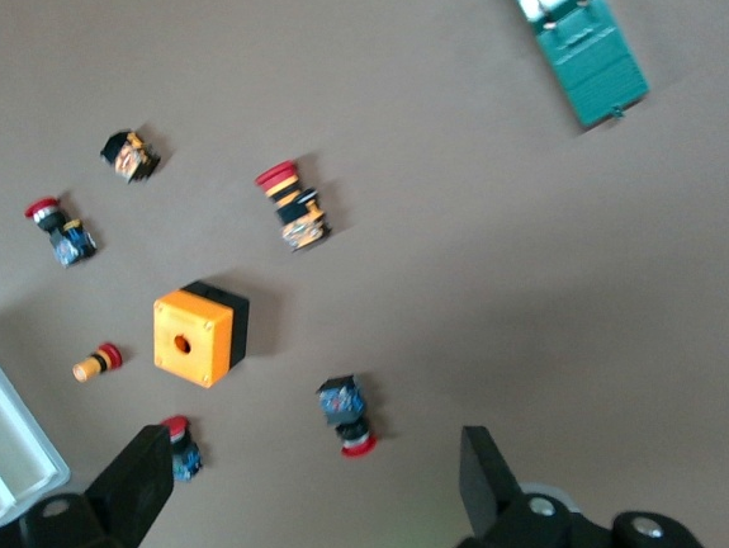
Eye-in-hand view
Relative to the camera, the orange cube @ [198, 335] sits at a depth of 0.47 m.
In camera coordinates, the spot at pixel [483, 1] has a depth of 0.36 m.
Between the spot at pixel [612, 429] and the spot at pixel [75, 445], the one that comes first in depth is the spot at pixel [612, 429].
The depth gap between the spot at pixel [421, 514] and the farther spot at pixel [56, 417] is 0.19 m.
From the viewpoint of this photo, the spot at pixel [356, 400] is 0.49 m away.
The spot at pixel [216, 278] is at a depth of 0.53 m.
